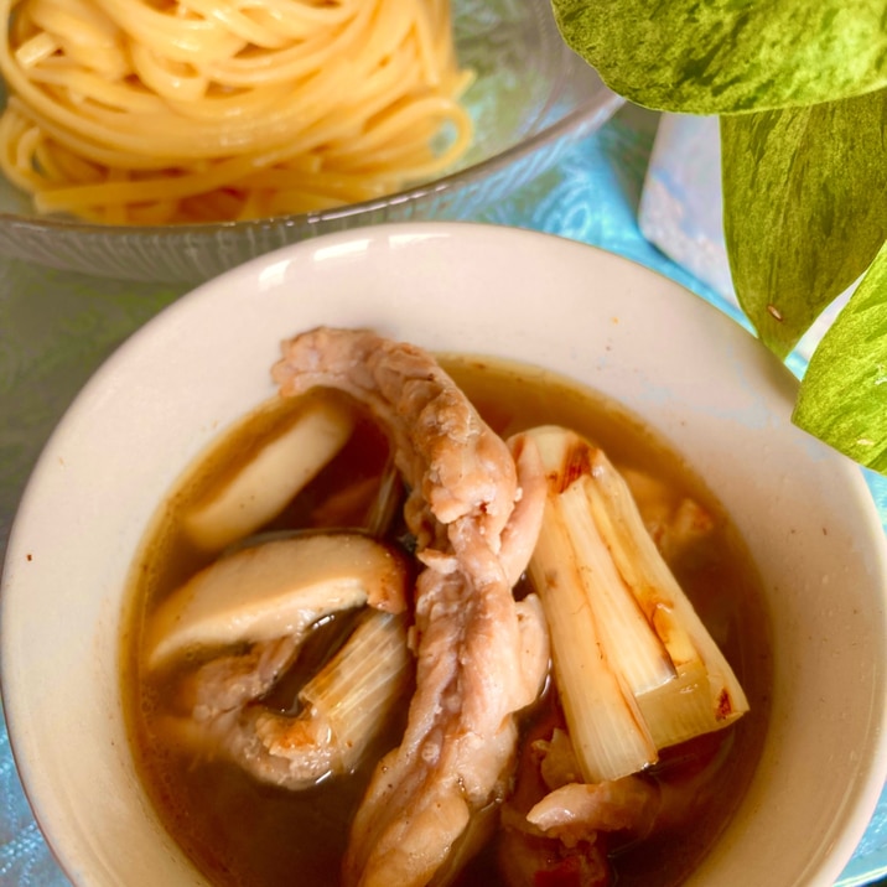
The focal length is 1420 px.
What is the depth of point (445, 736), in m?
0.175
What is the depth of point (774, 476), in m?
0.190
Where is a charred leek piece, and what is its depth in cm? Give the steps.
Location: (620, 622)
Endpoints: (555, 426), (657, 756)
Size in pixels = sqrt((657 - 555)^2 + (756 - 426)^2) = 345 px
Actual size: about 4.5 cm
Distance = focal length * actual size / size in pixels = 1420 * 4.5 / 345 = 18.5 cm
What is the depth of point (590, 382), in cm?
21.1
